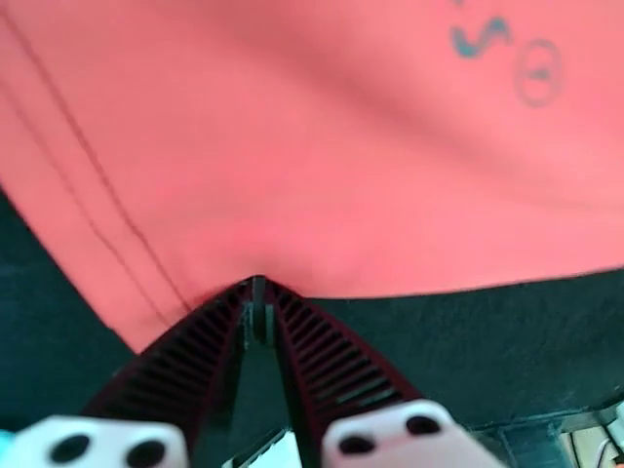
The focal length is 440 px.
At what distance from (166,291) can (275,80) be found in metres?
0.065

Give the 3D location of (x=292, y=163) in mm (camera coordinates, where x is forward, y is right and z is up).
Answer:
(105, -2, 15)

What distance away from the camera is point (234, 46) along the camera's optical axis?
86 millimetres

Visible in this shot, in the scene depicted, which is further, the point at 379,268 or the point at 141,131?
the point at 379,268

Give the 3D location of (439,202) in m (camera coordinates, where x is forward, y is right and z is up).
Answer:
(0.124, 0.039, 0.007)

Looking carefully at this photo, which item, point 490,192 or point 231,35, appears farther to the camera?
point 490,192

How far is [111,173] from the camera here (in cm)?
9.7

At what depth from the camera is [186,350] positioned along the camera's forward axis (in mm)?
97

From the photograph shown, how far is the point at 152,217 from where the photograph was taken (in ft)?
0.349

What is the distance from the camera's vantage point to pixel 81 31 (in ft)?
0.258

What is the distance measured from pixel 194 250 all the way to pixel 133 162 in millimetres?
29

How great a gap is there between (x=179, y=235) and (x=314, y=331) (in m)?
0.041

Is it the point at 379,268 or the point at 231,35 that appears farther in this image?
the point at 379,268

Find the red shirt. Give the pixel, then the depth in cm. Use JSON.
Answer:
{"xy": [341, 146], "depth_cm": 10.5}

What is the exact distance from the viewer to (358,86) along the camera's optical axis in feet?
0.315

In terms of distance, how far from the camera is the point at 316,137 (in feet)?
0.335

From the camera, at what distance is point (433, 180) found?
119 mm

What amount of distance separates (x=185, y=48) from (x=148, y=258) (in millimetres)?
54
